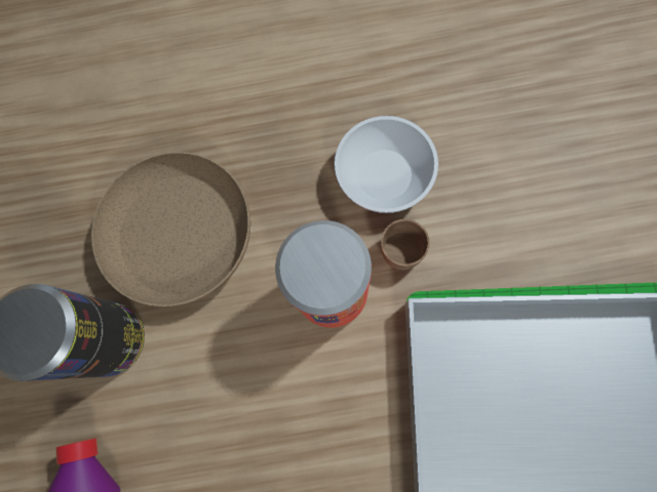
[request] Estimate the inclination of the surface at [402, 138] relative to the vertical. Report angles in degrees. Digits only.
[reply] 36
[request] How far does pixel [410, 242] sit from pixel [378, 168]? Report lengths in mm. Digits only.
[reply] 78
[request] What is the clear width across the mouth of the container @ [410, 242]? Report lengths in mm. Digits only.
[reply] 38
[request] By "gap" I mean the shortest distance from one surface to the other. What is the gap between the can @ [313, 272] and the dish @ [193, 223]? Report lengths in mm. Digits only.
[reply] 48
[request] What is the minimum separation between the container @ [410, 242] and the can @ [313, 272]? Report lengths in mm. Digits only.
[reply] 21
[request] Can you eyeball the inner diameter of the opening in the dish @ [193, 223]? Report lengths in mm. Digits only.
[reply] 141
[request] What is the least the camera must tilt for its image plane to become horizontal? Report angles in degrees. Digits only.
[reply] 14
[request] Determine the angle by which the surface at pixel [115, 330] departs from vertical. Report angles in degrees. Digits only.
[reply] 0
